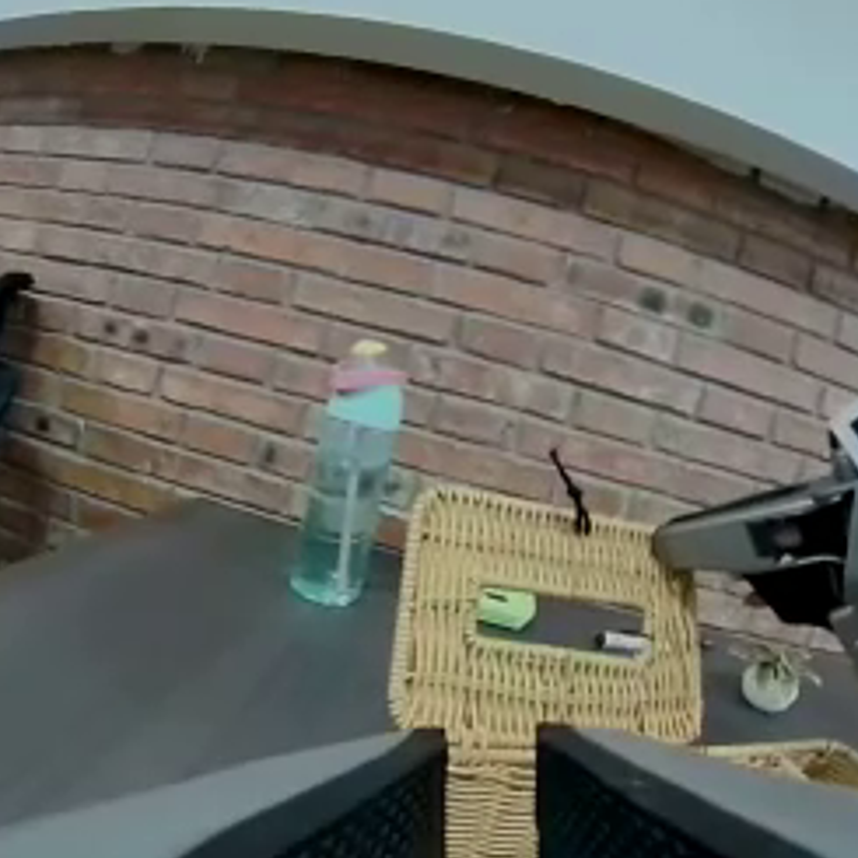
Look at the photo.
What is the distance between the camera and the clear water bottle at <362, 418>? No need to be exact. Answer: 51 cm
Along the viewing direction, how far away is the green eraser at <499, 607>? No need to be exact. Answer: 59 cm
